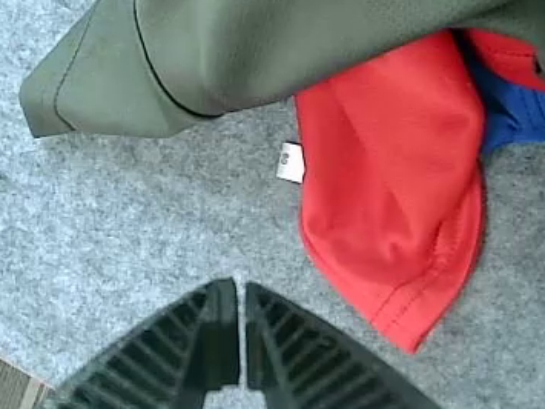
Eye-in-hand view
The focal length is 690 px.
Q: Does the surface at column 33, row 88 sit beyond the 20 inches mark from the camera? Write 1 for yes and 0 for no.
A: 0
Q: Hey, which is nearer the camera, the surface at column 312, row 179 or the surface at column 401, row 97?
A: The surface at column 401, row 97
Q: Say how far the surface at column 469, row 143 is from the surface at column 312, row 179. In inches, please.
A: 2.3 inches
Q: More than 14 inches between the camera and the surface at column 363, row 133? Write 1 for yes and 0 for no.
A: 0
